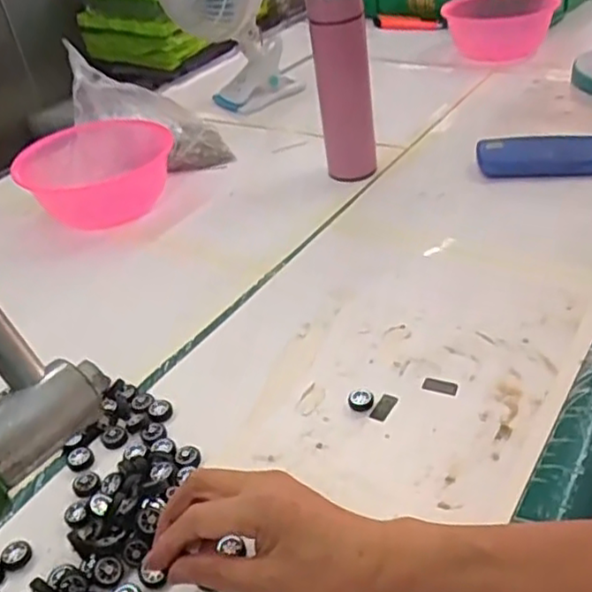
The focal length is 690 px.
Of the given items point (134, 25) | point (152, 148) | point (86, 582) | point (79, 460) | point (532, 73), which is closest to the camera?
point (86, 582)

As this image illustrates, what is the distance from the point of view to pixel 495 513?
0.453 m

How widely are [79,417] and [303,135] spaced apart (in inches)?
31.04

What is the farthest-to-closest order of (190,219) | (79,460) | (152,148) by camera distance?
(152,148), (190,219), (79,460)

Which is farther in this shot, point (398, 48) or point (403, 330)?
point (398, 48)

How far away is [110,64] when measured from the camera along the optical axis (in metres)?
2.396

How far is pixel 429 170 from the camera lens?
852 millimetres

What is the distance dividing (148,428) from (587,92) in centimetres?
83.6

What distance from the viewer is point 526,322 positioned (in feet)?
1.972

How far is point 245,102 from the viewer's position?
3.607ft

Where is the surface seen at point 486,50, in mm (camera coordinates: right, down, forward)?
(336, -433, 1207)

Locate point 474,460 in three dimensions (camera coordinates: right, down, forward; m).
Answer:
(0.130, 0.120, 0.489)

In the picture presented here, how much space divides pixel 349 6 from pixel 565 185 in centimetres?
31.8

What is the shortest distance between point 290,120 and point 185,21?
229 millimetres

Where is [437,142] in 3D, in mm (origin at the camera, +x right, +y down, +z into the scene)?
(193, -208, 928)

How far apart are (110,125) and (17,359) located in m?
0.731

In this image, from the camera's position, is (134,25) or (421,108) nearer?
(421,108)

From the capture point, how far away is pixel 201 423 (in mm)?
544

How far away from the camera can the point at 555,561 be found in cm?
36.6

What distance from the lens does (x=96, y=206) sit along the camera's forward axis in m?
0.866

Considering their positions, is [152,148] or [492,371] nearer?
[492,371]

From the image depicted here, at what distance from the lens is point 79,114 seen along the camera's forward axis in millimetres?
951

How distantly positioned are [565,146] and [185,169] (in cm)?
49.3
